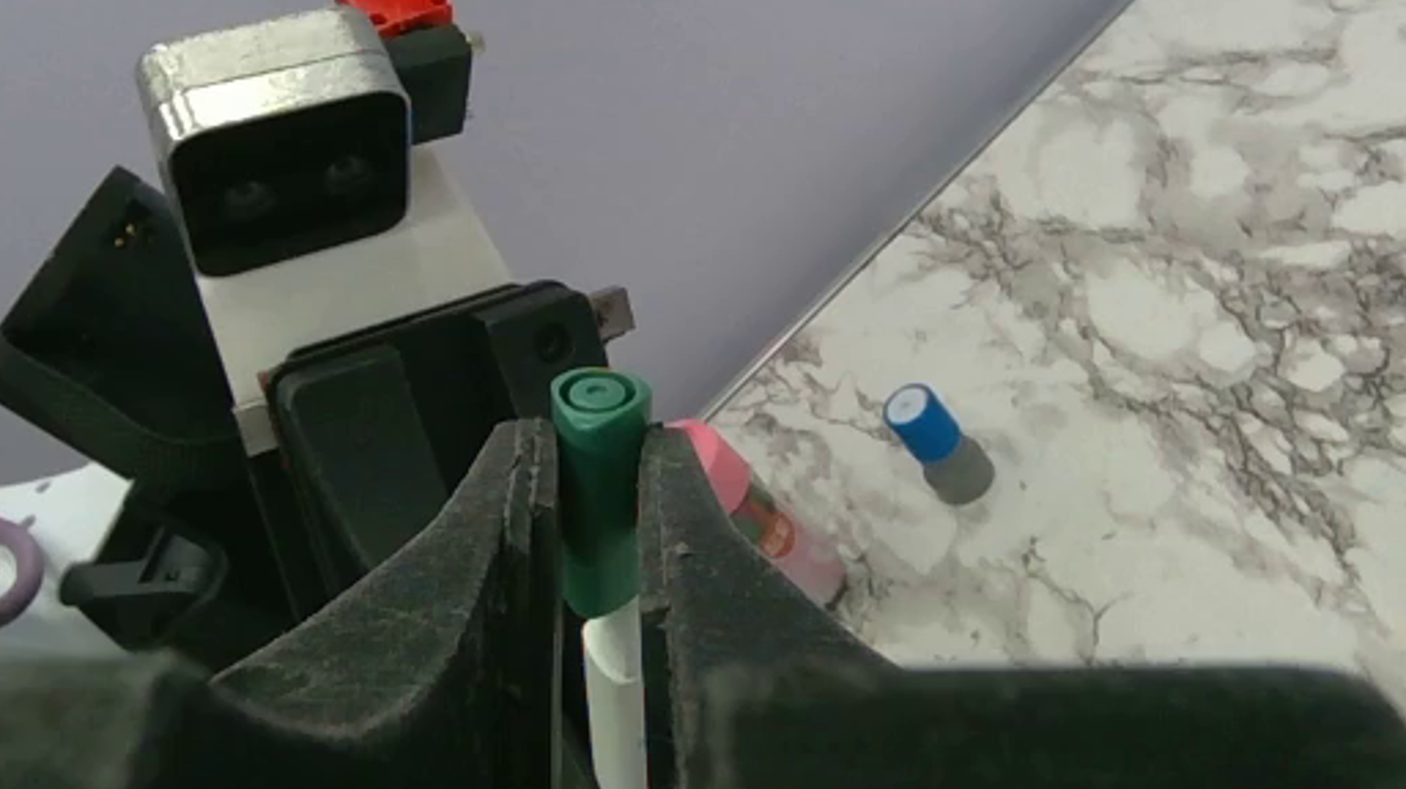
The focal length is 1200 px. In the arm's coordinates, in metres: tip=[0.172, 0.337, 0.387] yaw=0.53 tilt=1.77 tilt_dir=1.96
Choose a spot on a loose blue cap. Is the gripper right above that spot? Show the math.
Loose blue cap: pixel (925, 428)
Spot straight below the gripper: below the image
Error right in the image ≈ -0.045 m
Error up in the image ≈ 0.316 m
Image right, in the arm's axes = (cos(yaw), sin(yaw)) = (cos(0.53), sin(0.53)) = (0.863, 0.506)
Image up, in the arm's axes = (-sin(yaw), cos(yaw)) = (-0.506, 0.863)
Move = error right × image right + error up × image up = -0.045 × (0.863, 0.506) + 0.316 × (-0.506, 0.863) = (-0.199, 0.250) m
New position = tip + move = (0.172, 0.337) + (-0.199, 0.250) = (-0.027, 0.587) m
Length of the move = √((-0.199)² + 0.250²) = 0.320 m
Lined up (within 0.02 m)? 0.320 ≥ 0.02, so no
